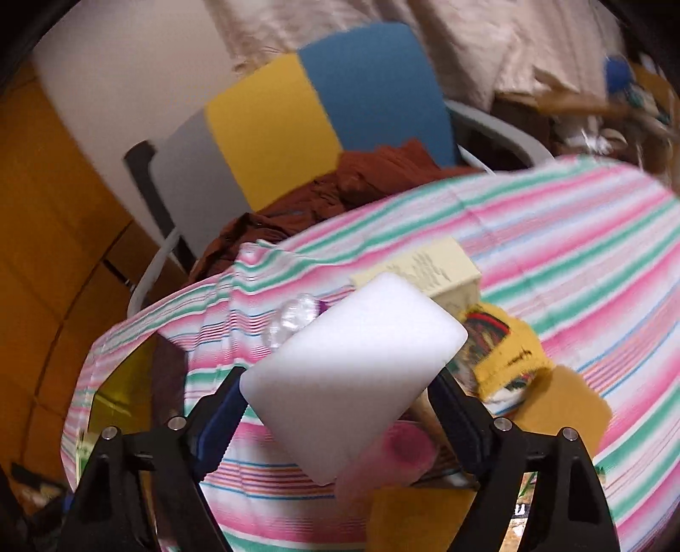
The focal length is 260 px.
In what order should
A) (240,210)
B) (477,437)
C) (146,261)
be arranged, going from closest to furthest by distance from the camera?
(477,437)
(240,210)
(146,261)

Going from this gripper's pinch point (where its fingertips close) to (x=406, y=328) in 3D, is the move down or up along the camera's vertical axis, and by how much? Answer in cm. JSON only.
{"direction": "up", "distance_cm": 2.4}

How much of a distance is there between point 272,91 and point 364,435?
0.915m

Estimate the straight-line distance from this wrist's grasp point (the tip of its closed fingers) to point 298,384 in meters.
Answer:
0.040

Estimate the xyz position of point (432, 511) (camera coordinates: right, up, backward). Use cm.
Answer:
(4.5, -10.2, -8.8)

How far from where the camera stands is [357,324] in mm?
104

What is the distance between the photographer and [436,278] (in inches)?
7.43

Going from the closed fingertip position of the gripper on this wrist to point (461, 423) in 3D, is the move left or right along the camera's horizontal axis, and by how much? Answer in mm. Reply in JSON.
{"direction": "right", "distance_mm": 40}

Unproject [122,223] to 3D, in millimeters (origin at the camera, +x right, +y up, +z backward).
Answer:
(-1254, 430, -1083)

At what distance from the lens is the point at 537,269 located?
202 mm

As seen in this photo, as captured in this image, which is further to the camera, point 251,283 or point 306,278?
point 251,283

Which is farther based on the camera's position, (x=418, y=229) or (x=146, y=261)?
(x=146, y=261)

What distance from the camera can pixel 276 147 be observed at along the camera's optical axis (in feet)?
2.407

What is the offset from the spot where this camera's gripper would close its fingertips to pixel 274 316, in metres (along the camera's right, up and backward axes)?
(-0.066, 0.018, -0.131)

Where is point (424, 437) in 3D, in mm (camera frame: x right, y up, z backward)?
(45, -73, -117)

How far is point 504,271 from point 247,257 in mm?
361

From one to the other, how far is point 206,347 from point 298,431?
283 mm

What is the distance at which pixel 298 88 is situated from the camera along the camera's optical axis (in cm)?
61.2

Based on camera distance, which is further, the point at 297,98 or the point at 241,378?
the point at 297,98

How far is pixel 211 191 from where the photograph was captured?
0.841 metres

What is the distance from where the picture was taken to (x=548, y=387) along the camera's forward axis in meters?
0.115

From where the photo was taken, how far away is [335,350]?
9.8cm

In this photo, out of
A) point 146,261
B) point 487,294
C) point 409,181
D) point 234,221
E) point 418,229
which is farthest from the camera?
point 146,261

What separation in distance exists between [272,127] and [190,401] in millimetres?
799

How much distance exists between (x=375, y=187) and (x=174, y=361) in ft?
1.250

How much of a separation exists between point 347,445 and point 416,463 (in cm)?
4.9

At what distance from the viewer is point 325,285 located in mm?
297
